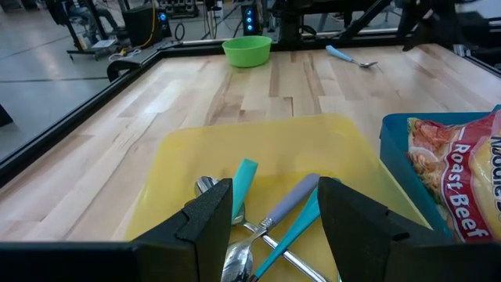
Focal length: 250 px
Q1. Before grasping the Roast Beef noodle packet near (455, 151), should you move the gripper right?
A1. Yes.

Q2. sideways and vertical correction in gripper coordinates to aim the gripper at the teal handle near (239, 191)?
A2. Left 23 millimeters / down 65 millimeters.

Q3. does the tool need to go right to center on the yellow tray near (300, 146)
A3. Yes.

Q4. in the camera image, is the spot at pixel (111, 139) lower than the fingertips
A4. No.

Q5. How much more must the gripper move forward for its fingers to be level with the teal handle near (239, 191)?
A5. 106 millimeters.

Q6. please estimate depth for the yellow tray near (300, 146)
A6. 264 millimeters.

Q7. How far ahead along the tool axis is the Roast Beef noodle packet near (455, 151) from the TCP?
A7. 69 millimeters.

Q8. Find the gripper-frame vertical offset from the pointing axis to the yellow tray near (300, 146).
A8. Down 37 millimeters.

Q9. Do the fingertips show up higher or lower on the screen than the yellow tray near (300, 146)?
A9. Lower.

